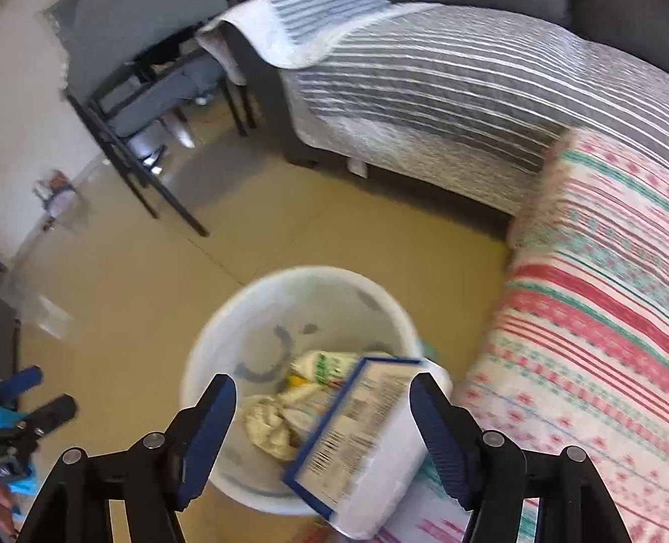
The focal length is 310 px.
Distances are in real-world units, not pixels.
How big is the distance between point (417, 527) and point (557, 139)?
0.40m

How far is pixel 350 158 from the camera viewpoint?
66.2 centimetres

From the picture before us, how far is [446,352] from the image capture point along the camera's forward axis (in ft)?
1.55

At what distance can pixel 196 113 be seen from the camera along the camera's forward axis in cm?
172.1

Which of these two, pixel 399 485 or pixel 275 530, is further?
pixel 275 530

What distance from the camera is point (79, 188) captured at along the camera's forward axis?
6.393 feet

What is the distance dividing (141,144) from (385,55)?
191.6 centimetres

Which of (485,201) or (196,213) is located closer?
(485,201)

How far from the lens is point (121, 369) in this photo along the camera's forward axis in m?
0.64

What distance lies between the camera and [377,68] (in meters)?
0.43

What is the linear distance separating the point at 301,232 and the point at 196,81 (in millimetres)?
474

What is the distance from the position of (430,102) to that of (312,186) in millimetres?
461

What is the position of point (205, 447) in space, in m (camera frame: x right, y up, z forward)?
(-0.037, -0.050, 0.072)

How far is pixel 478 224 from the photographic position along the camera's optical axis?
59.9 centimetres

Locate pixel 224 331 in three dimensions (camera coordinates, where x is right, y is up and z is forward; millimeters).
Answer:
(-95, -51, 250)

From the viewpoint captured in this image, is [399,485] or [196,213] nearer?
[399,485]

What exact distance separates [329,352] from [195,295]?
0.50m

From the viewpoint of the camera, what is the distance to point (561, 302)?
157 mm

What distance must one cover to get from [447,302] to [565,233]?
1.153ft

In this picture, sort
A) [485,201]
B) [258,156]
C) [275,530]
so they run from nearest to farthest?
[275,530] → [485,201] → [258,156]

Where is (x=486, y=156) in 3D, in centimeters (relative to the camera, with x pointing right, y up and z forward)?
(23.6, 18.3, 41.7)

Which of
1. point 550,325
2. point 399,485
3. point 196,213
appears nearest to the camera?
point 399,485

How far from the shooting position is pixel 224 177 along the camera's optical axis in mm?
1005
